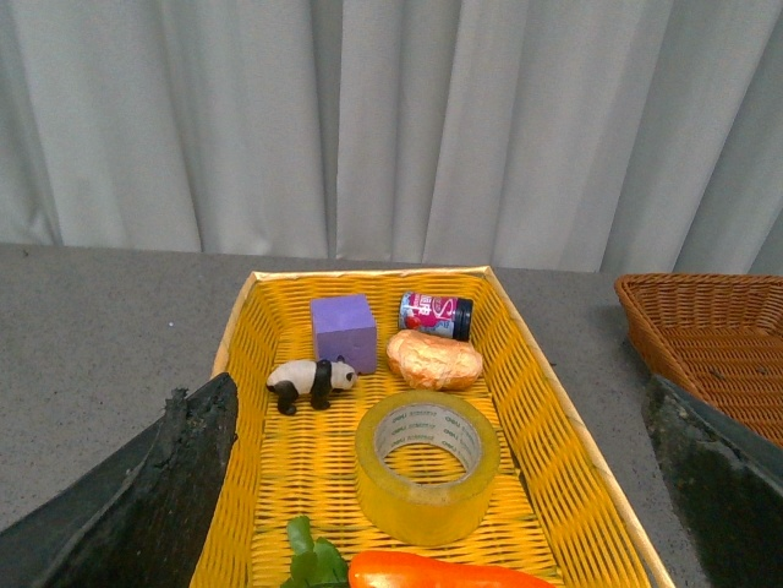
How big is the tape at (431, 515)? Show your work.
True span ≈ 11.7 cm
Edge pixels: (427, 391), (427, 545)
Apparent span = 545 − 391 = 154 px
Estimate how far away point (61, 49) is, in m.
0.56
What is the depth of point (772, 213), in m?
0.66
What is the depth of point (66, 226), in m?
0.69
